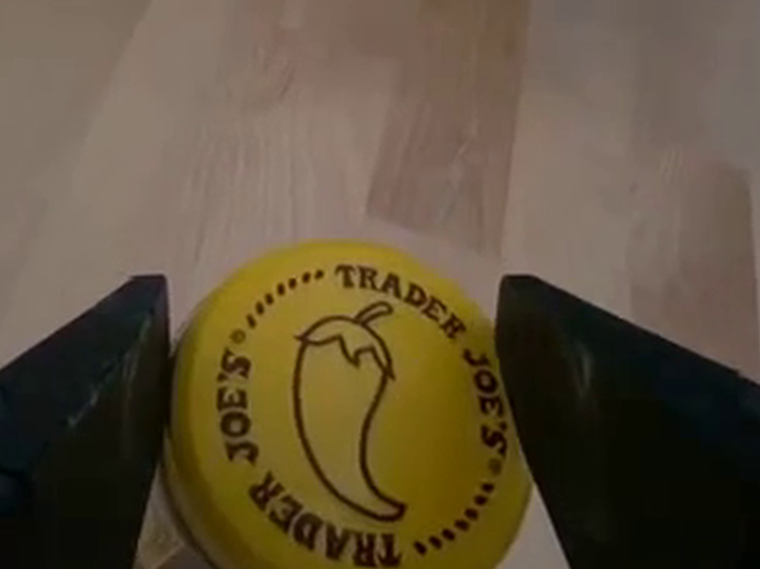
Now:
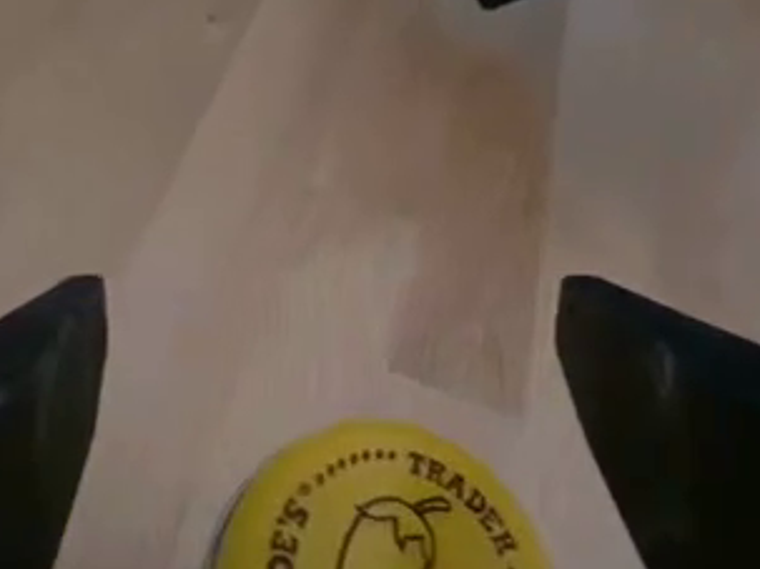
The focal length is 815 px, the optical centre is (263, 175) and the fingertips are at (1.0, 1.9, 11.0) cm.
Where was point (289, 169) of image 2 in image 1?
[258, 16]
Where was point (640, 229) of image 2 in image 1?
[621, 65]
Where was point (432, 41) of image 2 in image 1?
out of view
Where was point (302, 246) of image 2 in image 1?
[273, 89]
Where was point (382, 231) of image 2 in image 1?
[357, 72]
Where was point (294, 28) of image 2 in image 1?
out of view
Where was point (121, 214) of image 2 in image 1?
[80, 71]
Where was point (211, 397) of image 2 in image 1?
[182, 245]
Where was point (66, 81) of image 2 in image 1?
out of view
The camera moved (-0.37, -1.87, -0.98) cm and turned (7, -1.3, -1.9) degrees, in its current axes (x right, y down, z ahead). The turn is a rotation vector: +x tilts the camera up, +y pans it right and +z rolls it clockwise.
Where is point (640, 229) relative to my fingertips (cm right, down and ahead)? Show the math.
Match in image 1: (621, 65)
Lens distortion: small
With the camera's turn undone = (621, 65) rotated by (-7, 1.3, 1.9) degrees = (642, 177)
Parallax in y = 177 - 229 = -52 px
Pixels from centre = 177 - 175 = 2 px
Depth = (focal length * move down - pixels from centre * move ahead) / parallax = (815 * (-1.87) - 2 * (-0.98)) / (-52) = (-1524.05 - (-1.96)) / (-52) = -1522.09 / (-52) = 29.3 cm
Right of the camera = (x - centre x) * depth / focal length = (640 - 263) * 29.3 / 815 = 13.6 cm
Down from the camera = (y - centre y) * depth / focal length = (229 - 175) * 29.3 / 815 = 1.9 cm
From the fingertips = (right, down, depth) - fingertips = (13.6, 1.9, 29.3) - (1.0, 1.9, 11.0) = (12.6, 0.0, 18.3) cm
Is that point where the fingertips would close? no
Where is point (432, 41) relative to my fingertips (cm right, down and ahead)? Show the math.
Match in image 1: out of view, so can't triangulate
Depth by eye: about 34.3 cm
Right of the camera = (x - centre x) * depth / focal length = (432 - 263) * 34.3 / 815 = 7.1 cm
Down from the camera = (y - centre y) * depth / focal length = (41 - 175) * 34.3 / 815 = -5.6 cm
From the fingertips = (right, down, depth) - fingertips = (7.1, -5.6, 34.3) - (1.0, 1.9, 11.0) = (6.1, -7.5, 23.3) cm
Is that point where the fingertips would close? no
